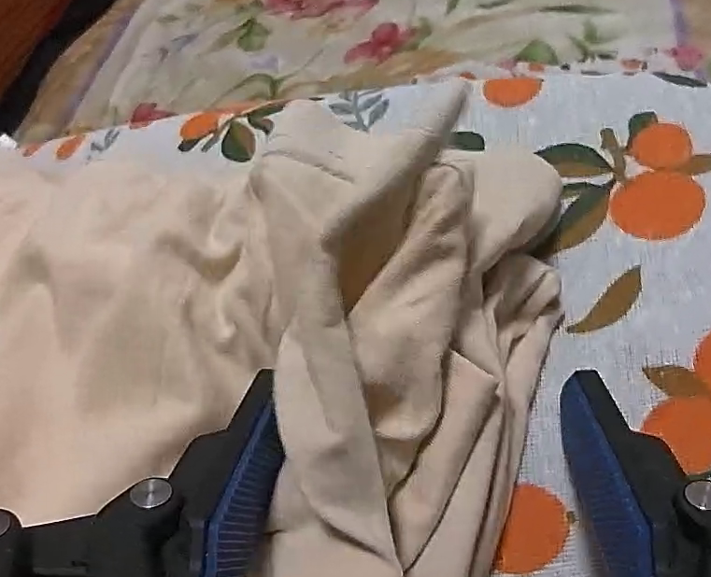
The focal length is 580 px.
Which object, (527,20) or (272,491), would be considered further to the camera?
(527,20)

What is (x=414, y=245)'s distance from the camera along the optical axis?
0.402ft

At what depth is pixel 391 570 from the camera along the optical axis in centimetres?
9.5

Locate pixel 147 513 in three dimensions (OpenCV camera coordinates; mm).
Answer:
(-32, 34, 78)

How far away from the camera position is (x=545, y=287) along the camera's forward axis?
13.8cm

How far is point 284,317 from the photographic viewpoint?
0.119 meters

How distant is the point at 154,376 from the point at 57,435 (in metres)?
0.033

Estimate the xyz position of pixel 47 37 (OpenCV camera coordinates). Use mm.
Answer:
(-685, -515, 1033)

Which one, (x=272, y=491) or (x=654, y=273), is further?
(x=654, y=273)

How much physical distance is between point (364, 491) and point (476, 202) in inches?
3.06

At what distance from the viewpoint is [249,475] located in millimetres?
94

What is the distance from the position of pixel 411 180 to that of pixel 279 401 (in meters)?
0.056

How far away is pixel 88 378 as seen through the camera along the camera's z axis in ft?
0.432

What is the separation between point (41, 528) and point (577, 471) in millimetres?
99

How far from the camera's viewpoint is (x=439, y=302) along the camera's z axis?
0.391 ft

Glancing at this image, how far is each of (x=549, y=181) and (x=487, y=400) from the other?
65mm

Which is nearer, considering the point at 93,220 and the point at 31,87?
the point at 93,220

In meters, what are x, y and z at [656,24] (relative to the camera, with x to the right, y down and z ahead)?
(0.358, -0.315, 0.572)

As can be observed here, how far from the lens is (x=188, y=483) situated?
8.8cm

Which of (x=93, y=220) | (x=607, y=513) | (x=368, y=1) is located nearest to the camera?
(x=607, y=513)

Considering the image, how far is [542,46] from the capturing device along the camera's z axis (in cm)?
59.3

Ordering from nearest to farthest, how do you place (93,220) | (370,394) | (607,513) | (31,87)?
1. (607,513)
2. (370,394)
3. (93,220)
4. (31,87)

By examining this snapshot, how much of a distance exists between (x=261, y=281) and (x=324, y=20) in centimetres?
79.8
